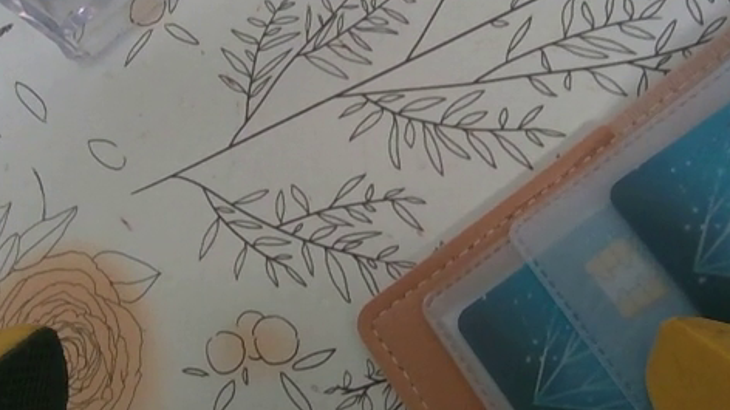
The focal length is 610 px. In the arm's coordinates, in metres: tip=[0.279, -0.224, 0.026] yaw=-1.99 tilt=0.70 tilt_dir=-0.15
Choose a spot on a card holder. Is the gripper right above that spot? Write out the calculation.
Card holder: at (419, 327)
Where the gripper would land: (378, 337)
Gap right in the image ≈ 0.008 m
Gap up in the image ≈ 0.002 m
Image right, in the arm's axes = (cos(yaw), sin(yaw)) = (cos(-1.99), sin(-1.99)) = (-0.407, -0.913)
Image up, in the arm's axes = (-sin(yaw), cos(yaw)) = (0.913, -0.407)
Move = gap right × image right + gap up × image up = 0.008 × (-0.407, -0.913) + 0.002 × (0.913, -0.407) = (-0.001, -0.008) m
Goal = tip + move = (0.279, -0.224) + (-0.001, -0.008) = (0.278, -0.232) m
Distance to move = √((-0.001)² + (-0.008)²) = 0.008 m
Lined up (within 0.02 m)? 0.008 < 0.02, so yes
